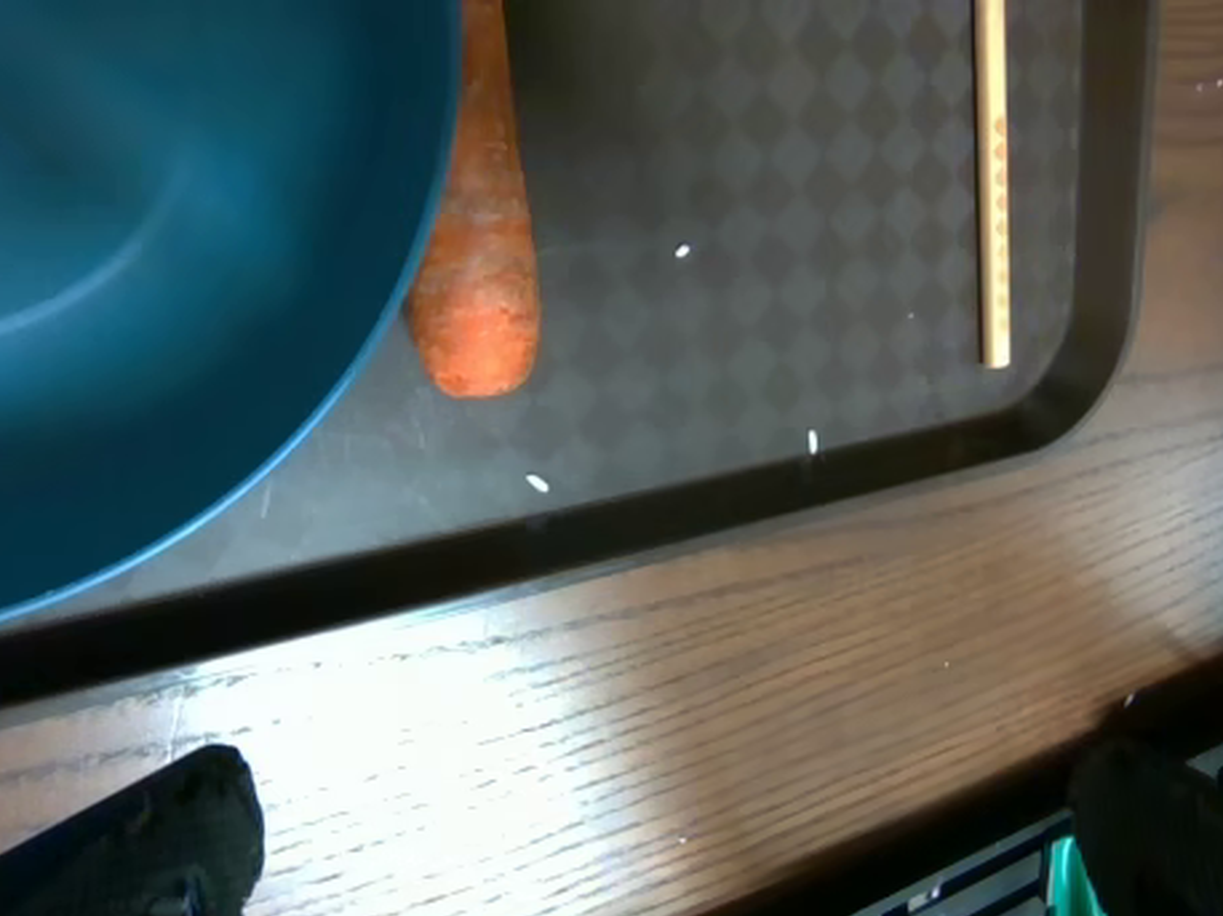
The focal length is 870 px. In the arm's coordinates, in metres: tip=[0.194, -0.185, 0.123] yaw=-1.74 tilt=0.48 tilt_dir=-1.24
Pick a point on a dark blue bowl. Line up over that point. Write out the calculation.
Dark blue bowl: pixel (124, 177)
Where the gripper would land: (431, 506)
Gap right in the image ~ -0.057 m
Gap up in the image ~ 0.074 m
Image right, in the arm's axes = (cos(yaw), sin(yaw)) = (cos(-1.74), sin(-1.74)) = (-0.168, -0.986)
Image up, in the arm's axes = (-sin(yaw), cos(yaw)) = (0.986, -0.168)
Move = gap right * image right + gap up * image up = -0.057 * (-0.168, -0.986) + 0.074 * (0.986, -0.168) = (0.083, 0.044) m
Target = tip + move = (0.194, -0.185) + (0.083, 0.044) = (0.277, -0.141) m
Distance to move = sqrt(0.083**2 + 0.044**2) = 0.094 m
Lined up already (within 0.02 m)? 0.094 >= 0.02, so no
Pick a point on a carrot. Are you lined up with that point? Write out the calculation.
Carrot: pixel (473, 295)
Where the gripper would land: (431, 506)
Gap right in the image ~ 0.005 m
Gap up in the image ~ 0.052 m
Image right, in the arm's axes = (cos(yaw), sin(yaw)) = (cos(-1.74), sin(-1.74)) = (-0.168, -0.986)
Image up, in the arm's axes = (-sin(yaw), cos(yaw)) = (0.986, -0.168)
Move = gap right * image right + gap up * image up = 0.005 * (-0.168, -0.986) + 0.052 * (0.986, -0.168) = (0.050, -0.014) m
Target = tip + move = (0.194, -0.185) + (0.050, -0.014) = (0.244, -0.199) m
Distance to move = sqrt(0.050**2 + (-0.014)**2) = 0.052 m
Lined up (within 0.02 m)? 0.052 >= 0.02, so no
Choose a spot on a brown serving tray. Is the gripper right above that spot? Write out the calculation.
Brown serving tray: pixel (765, 385)
Where the gripper would land: (431, 506)
Gap right in the image ~ 0.092 m
Gap up in the image ~ 0.026 m
Image right, in the arm's axes = (cos(yaw), sin(yaw)) = (cos(-1.74), sin(-1.74)) = (-0.168, -0.986)
Image up, in the arm's axes = (-sin(yaw), cos(yaw)) = (0.986, -0.168)
Move = gap right * image right + gap up * image up = 0.092 * (-0.168, -0.986) + 0.026 * (0.986, -0.168) = (0.010, -0.095) m
Target = tip + move = (0.194, -0.185) + (0.010, -0.095) = (0.204, -0.280) m
Distance to move = sqrt(0.010**2 + (-0.095)**2) = 0.096 m
Lined up (within 0.02 m)? 0.096 >= 0.02, so no
